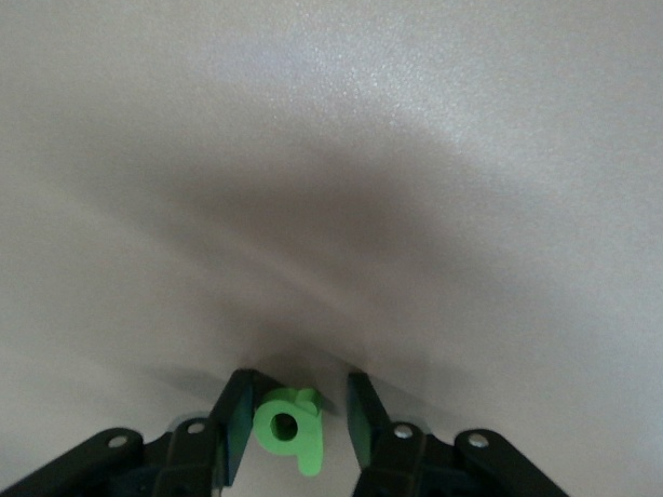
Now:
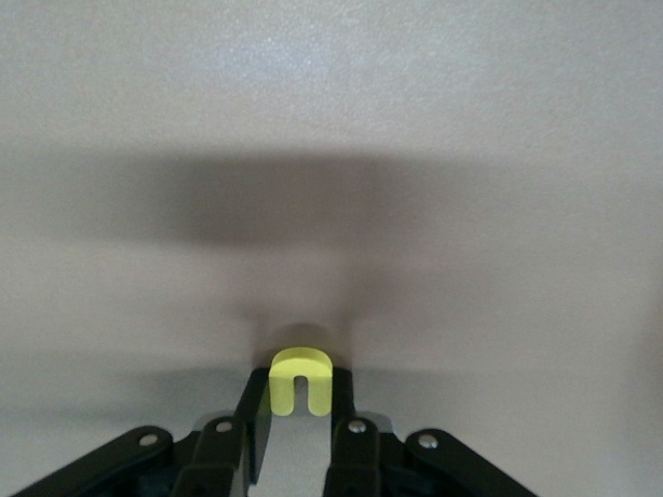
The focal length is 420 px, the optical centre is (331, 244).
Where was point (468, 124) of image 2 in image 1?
hidden
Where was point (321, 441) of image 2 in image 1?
out of view
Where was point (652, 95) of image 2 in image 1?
hidden
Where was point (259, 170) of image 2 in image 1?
[204, 398]
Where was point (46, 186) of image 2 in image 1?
[30, 334]
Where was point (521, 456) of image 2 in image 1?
out of view
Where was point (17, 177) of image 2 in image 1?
[10, 318]
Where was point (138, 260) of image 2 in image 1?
[78, 415]
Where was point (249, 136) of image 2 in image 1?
[207, 374]
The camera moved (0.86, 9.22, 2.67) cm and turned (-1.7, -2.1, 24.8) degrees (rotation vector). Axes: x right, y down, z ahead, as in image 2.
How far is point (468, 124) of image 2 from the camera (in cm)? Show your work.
In image 1: hidden, so can't triangulate
Estimated depth ≈ 13.3 cm
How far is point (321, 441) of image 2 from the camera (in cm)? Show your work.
In image 1: out of view, so can't triangulate
Estimated depth ≈ 16.5 cm
